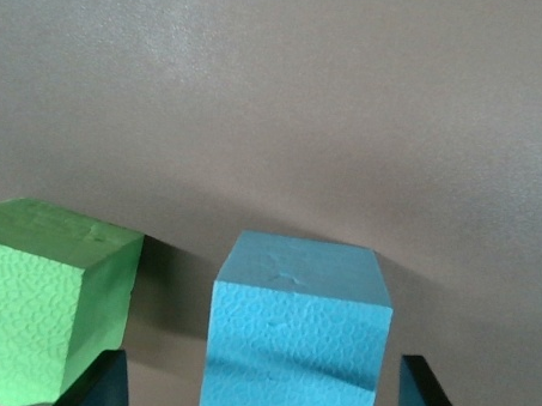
In an unmirrored copy of the camera image, which side of the light blue block near column 302, row 310 would the green block near column 19, row 284 appear on: right or left?
1. left
2. right
Answer: 1
Would a person facing the camera see the light blue block near column 302, row 310 to the left of the green block near column 19, row 284?
1. yes
2. no
Answer: 1
